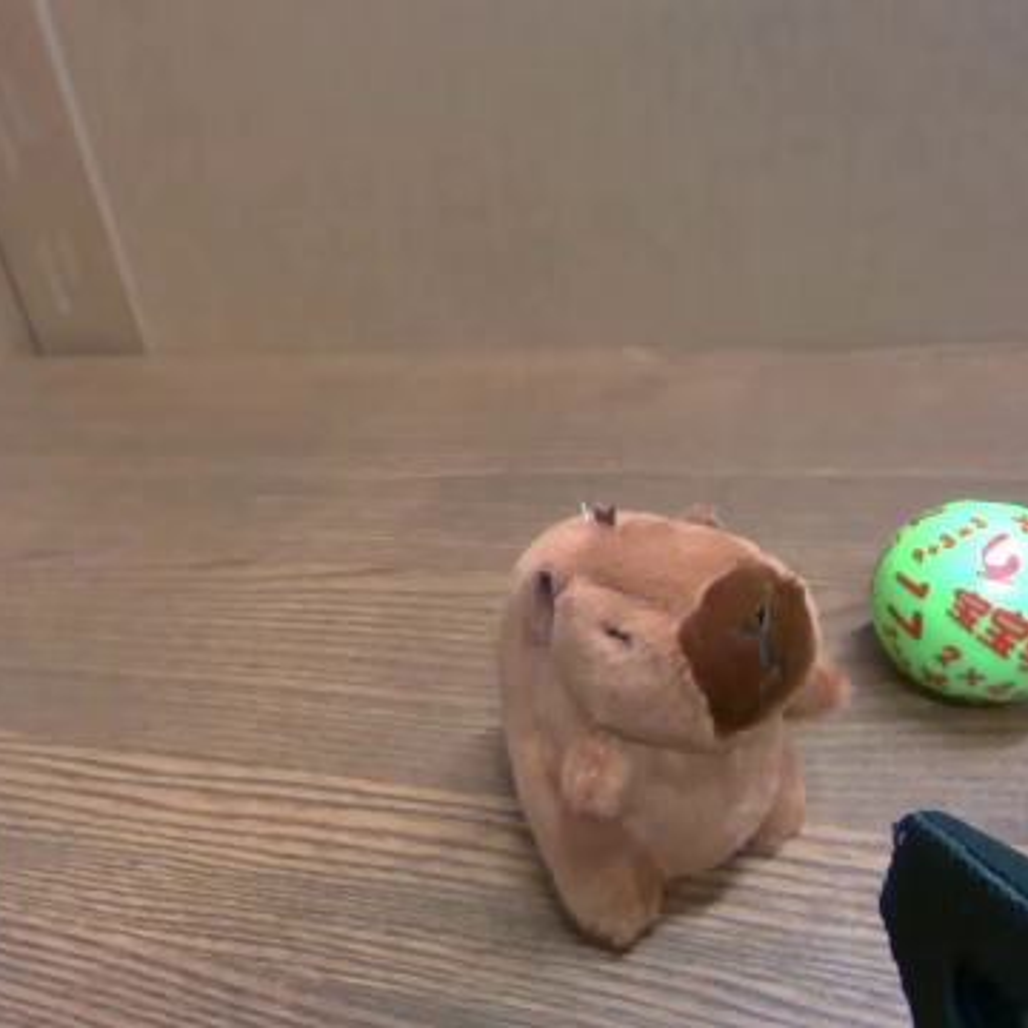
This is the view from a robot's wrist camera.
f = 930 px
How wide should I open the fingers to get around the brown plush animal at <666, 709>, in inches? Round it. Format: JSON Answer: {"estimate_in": 4}
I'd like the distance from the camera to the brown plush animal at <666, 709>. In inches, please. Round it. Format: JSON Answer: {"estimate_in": 8}
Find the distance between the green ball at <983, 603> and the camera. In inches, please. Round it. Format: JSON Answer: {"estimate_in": 11}
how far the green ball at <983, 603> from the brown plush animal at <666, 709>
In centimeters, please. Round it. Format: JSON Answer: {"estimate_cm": 13}
